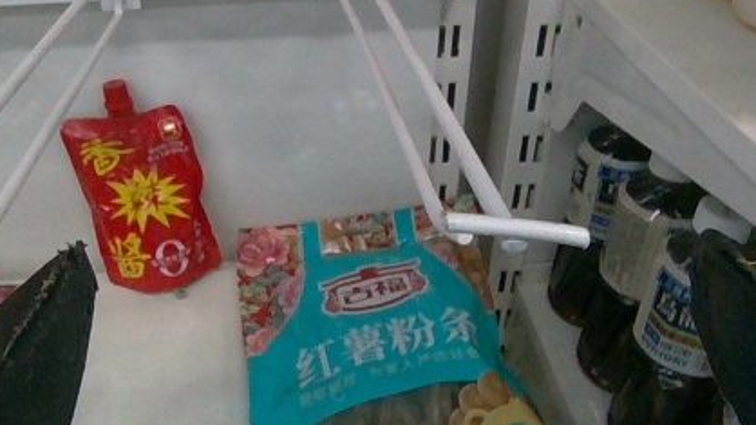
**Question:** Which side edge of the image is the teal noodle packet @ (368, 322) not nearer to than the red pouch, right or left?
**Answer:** Left

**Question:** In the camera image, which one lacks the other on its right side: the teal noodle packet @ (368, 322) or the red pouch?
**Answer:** The teal noodle packet

